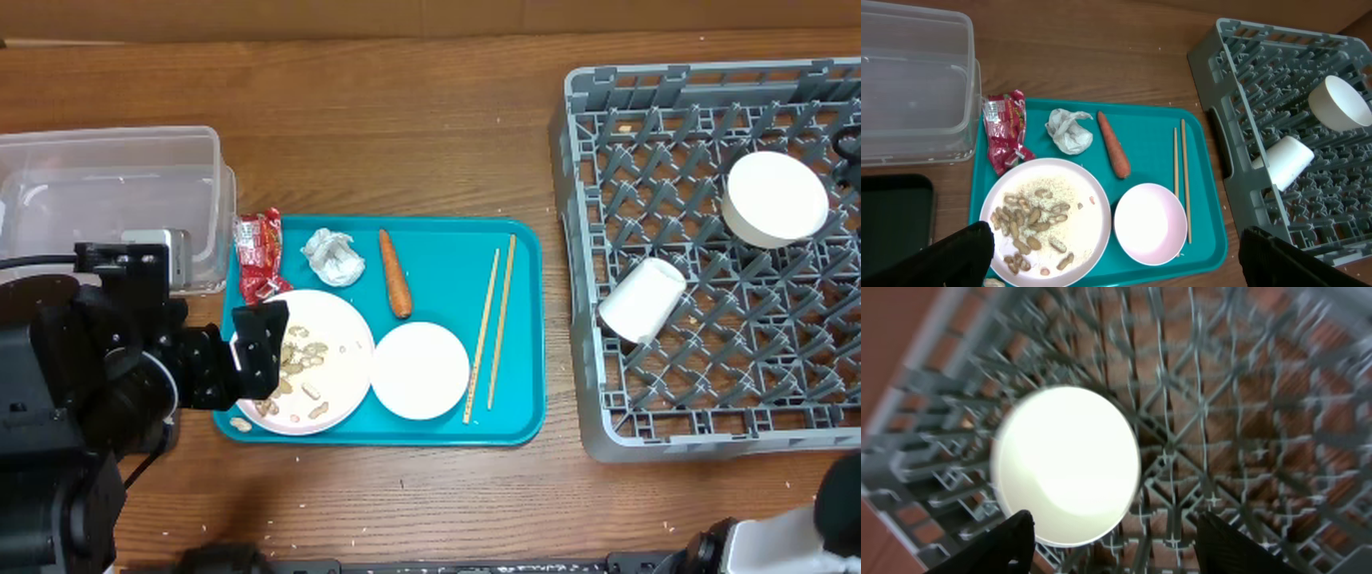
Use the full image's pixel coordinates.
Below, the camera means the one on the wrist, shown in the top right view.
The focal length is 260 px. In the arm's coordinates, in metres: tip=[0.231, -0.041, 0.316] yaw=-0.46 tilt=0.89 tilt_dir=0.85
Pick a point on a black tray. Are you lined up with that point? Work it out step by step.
Black tray: pixel (894, 215)
Spot straight below the gripper: (1048, 247)
Gap right in the picture ~ -0.204 m
Gap up in the picture ~ 0.035 m
Picture right, in the arm's axes = (cos(yaw), sin(yaw)) = (cos(-0.46), sin(-0.46)) = (0.896, -0.444)
Picture up, in the arm's axes = (-sin(yaw), cos(yaw)) = (0.444, 0.896)
Move = gap right * picture right + gap up * picture up = -0.204 * (0.896, -0.444) + 0.035 * (0.444, 0.896) = (-0.167, 0.122) m
Target = tip + move = (0.231, -0.041) + (-0.167, 0.122) = (0.064, 0.081) m
Length of the move = sqrt((-0.167)**2 + 0.122**2) = 0.207 m
Lined up (within 0.02 m)? 0.207 >= 0.02, so no
